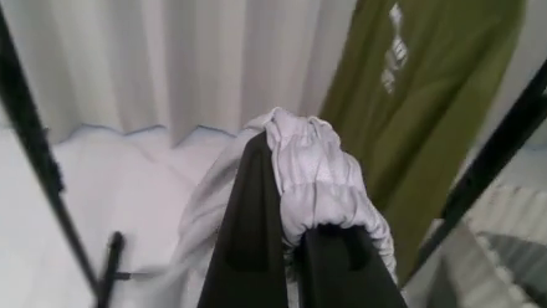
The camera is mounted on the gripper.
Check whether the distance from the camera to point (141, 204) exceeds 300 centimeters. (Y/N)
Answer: N
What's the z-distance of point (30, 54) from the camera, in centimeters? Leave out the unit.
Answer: 110.5
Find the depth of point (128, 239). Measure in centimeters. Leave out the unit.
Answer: 112.2
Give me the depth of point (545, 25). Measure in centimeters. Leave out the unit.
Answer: 118.7
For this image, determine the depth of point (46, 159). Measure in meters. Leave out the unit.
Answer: 0.622
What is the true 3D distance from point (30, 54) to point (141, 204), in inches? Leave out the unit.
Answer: 21.3
